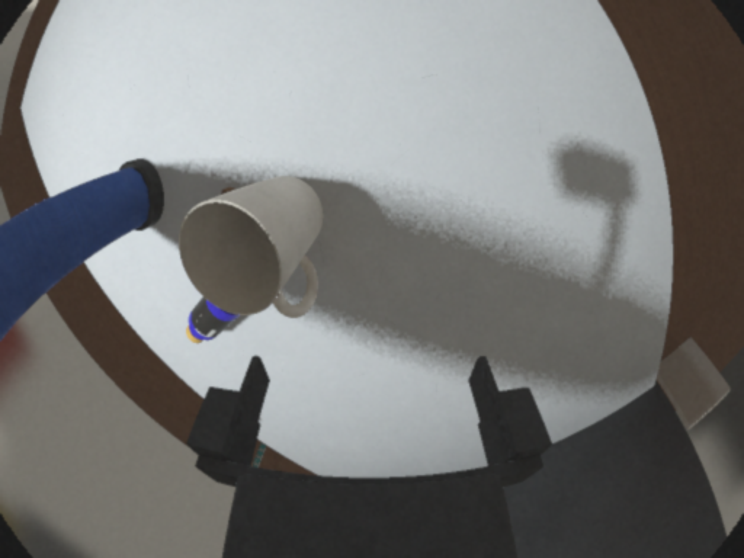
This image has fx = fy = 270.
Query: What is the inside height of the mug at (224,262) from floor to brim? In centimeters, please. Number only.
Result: 10.2
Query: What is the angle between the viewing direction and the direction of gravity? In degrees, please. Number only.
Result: 30
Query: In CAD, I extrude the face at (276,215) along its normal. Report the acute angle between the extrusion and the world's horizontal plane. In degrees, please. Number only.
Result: 2
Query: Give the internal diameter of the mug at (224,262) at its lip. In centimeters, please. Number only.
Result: 7.8
